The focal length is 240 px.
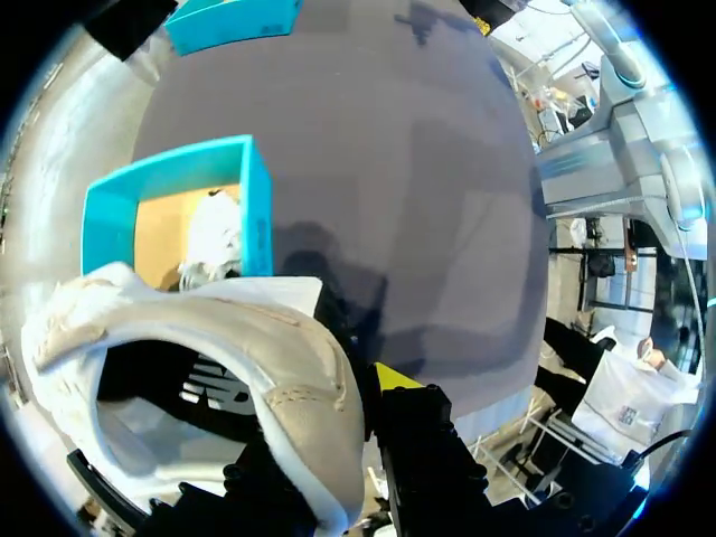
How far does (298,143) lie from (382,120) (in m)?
0.161

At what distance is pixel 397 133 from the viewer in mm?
376

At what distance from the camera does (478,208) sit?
1.359 feet

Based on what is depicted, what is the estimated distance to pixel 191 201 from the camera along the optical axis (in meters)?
0.313

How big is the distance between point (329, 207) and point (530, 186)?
19.78 inches

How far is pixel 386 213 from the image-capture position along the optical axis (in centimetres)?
37.9

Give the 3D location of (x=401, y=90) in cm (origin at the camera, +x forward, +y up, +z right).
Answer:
(37.3, 37.9, 9.2)

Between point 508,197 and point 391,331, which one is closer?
point 391,331

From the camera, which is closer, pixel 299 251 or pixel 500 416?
pixel 299 251

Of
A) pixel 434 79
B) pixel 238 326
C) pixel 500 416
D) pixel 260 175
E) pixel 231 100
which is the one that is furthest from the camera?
pixel 500 416

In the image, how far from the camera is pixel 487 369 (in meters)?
0.445

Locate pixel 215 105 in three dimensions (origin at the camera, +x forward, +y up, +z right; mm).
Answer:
(308, 324, -271)

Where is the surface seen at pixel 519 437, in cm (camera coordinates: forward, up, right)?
(158.6, -173.6, 172.8)

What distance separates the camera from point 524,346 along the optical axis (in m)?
0.467

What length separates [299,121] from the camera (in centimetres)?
34.3

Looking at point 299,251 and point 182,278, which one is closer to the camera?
point 182,278

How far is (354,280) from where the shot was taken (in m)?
0.375

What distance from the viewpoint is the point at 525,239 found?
446mm

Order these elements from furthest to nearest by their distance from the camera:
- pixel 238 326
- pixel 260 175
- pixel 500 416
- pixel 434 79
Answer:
pixel 500 416 → pixel 434 79 → pixel 260 175 → pixel 238 326

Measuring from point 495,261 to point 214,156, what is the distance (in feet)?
1.684

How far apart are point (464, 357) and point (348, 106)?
53.8cm

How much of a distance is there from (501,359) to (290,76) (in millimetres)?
763

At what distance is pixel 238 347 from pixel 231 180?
332 mm
